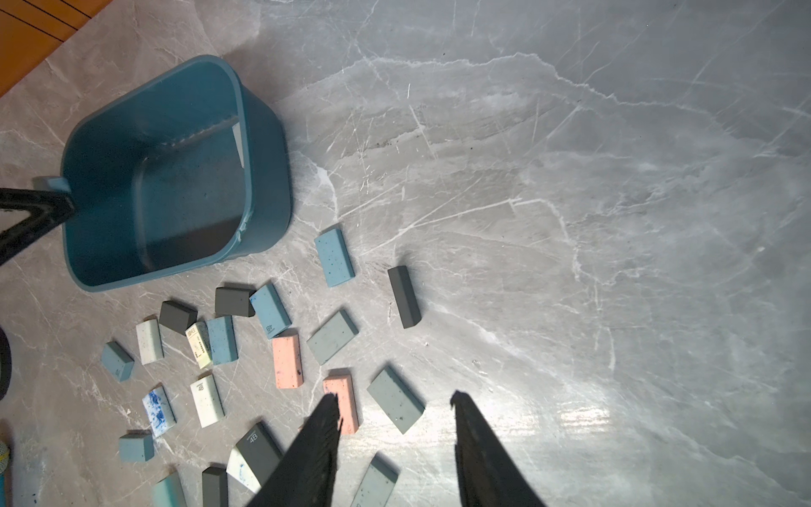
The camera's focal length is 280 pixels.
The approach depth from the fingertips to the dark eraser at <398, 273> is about 5.0 inches.
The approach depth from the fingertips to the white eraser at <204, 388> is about 5.6 inches.
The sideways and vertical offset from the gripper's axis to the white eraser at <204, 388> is 8.0 inches left and 6.6 inches down.
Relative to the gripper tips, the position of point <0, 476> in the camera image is lower.
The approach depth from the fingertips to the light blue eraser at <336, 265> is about 6.2 inches.
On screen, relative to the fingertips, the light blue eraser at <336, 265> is higher.
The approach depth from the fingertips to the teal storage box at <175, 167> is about 10.6 inches.
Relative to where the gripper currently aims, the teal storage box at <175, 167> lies 10.2 inches left and 0.7 inches up.
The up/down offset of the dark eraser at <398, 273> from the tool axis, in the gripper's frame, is 1.1 inches down.
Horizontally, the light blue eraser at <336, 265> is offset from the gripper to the left.
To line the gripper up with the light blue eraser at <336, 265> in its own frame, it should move 2.2 inches left and 1.5 inches down.
